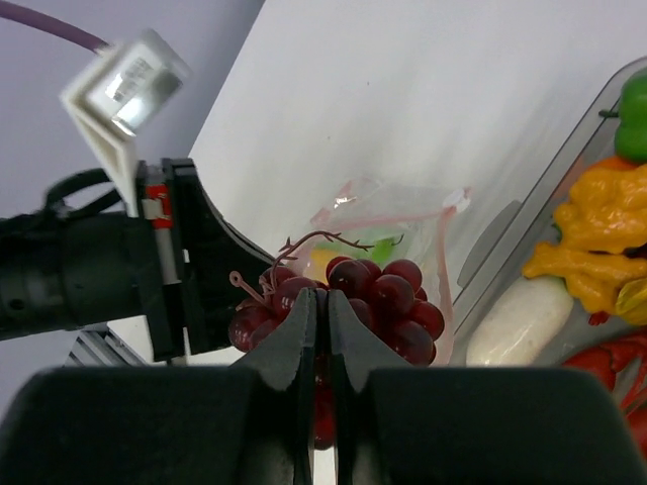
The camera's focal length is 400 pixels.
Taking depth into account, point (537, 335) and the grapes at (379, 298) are 0.249m apart.
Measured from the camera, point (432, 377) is 0.035m away.
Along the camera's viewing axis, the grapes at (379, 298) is 0.175m out.
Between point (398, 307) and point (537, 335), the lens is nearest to point (398, 307).
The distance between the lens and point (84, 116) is 0.149m.
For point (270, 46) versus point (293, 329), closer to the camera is point (293, 329).
